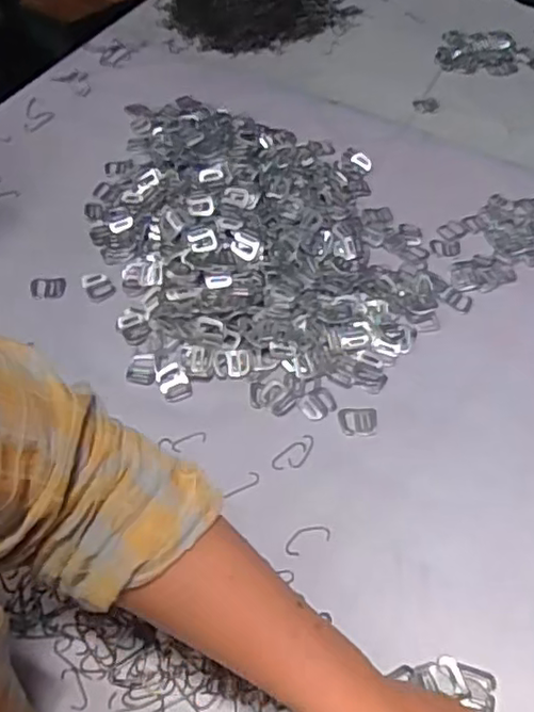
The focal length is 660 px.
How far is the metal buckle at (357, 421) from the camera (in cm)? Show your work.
Endpoints: (337, 421), (377, 421)
True span ≈ 3.5 cm
Span in the image = 377 - 337 = 40 px
Depth = focal length × true span / span in the image = 660 × 3.5 / 40 = 57.8 cm
